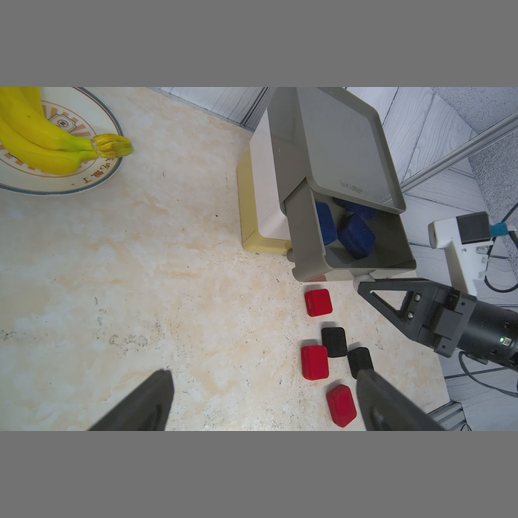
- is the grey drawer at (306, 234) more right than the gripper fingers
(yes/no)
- yes
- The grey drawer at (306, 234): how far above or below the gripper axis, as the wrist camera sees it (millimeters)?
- 7 millimeters up in the wrist view.
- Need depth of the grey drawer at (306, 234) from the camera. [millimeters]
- Estimated at 241 millimeters.
